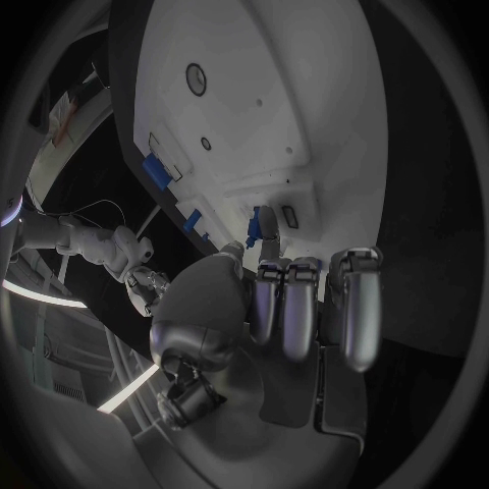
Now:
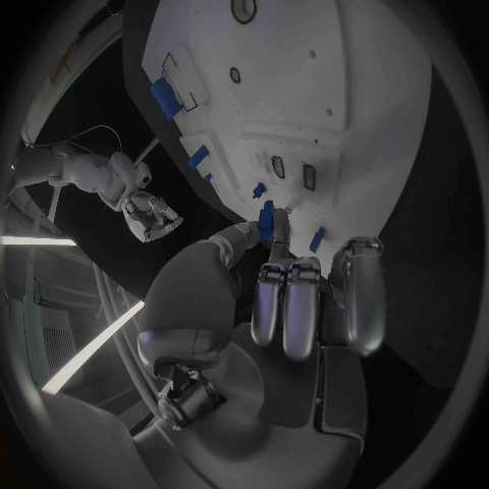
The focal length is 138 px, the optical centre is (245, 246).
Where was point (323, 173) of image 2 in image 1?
[301, 209]
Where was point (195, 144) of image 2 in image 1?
[188, 208]
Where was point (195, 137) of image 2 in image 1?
[187, 202]
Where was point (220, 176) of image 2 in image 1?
[215, 234]
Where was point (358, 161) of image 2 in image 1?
[330, 184]
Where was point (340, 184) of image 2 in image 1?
[321, 213]
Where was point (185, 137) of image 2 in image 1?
[180, 202]
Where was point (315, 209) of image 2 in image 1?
[305, 244]
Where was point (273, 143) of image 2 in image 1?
[251, 195]
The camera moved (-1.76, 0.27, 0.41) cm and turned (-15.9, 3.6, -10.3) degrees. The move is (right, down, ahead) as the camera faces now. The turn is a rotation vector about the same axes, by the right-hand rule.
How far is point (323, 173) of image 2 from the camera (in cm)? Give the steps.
In image 1: (301, 209)
Lens distortion: too large to triangulate
Depth by eye: about 9.7 cm
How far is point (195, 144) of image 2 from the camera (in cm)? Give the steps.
In image 1: (188, 208)
Lens distortion: too large to triangulate
Depth by eye: about 22.2 cm
